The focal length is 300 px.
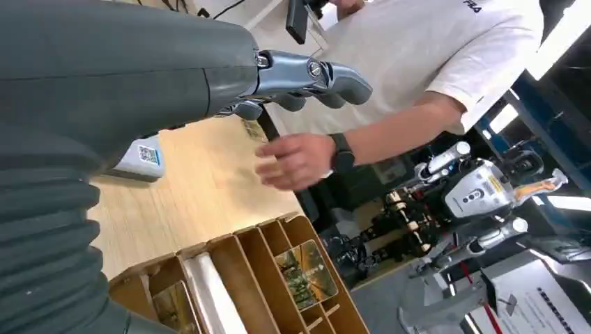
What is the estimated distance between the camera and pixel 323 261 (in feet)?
0.94

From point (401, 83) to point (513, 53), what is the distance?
225 mm

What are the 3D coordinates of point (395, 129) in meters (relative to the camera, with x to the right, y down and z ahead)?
(0.186, -0.078, 0.586)

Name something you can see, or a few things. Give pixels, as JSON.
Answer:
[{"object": "card", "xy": [306, 275]}]

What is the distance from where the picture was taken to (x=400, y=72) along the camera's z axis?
2.283ft

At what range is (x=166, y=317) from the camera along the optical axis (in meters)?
0.19

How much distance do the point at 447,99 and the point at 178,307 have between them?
618 millimetres

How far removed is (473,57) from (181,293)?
69.3 cm

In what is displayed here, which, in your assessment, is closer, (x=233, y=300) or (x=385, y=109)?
(x=233, y=300)

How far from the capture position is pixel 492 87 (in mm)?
614

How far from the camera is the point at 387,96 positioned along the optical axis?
715mm

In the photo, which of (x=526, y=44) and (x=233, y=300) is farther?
(x=526, y=44)

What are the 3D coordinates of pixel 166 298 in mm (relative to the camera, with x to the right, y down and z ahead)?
(-89, 87, 197)

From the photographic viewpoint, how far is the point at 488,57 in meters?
0.61

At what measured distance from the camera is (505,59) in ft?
2.01

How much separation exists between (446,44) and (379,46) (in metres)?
0.15

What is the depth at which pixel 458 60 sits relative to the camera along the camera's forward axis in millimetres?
637
